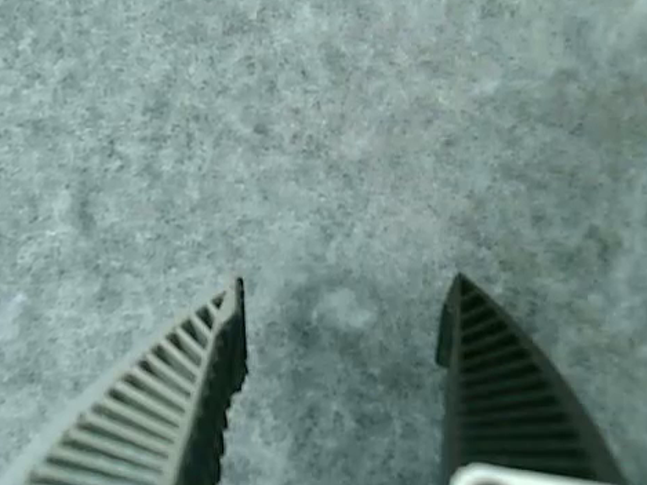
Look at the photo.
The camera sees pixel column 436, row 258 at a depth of 0.131 meters.
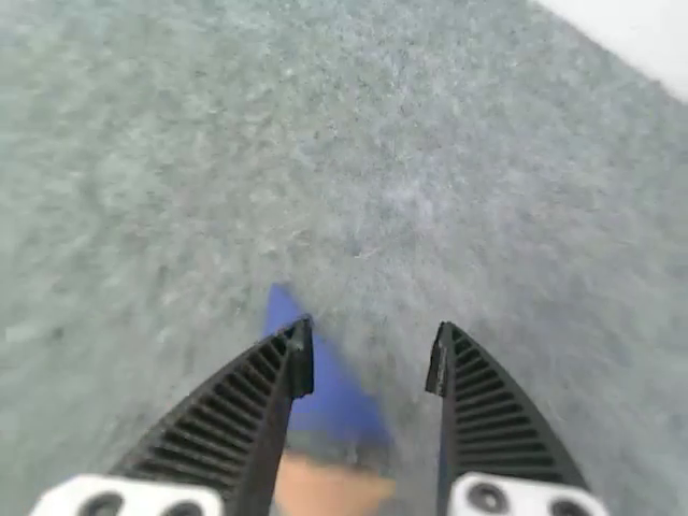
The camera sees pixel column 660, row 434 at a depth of 0.194 meters.
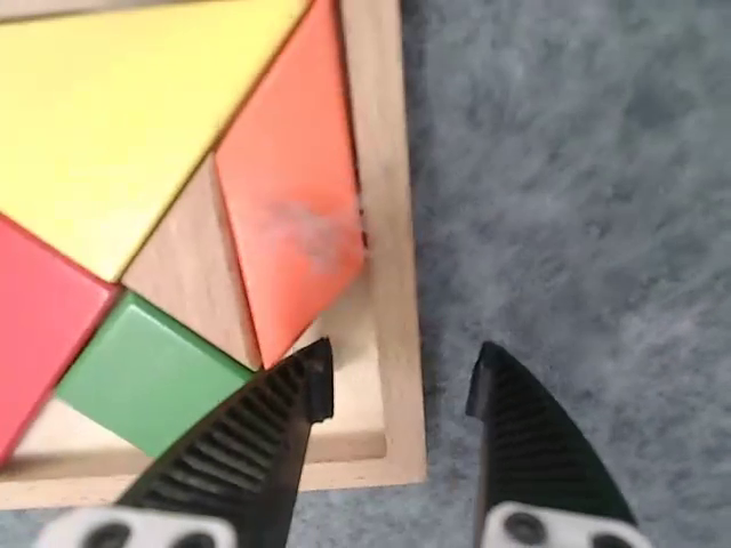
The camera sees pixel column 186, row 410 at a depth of 0.129 meters.
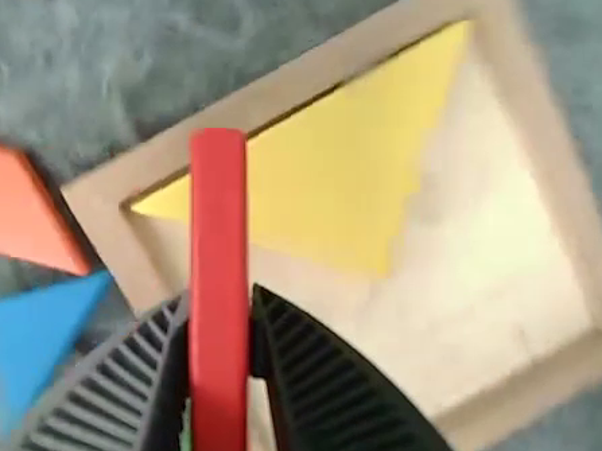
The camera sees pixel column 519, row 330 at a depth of 0.148 meters.
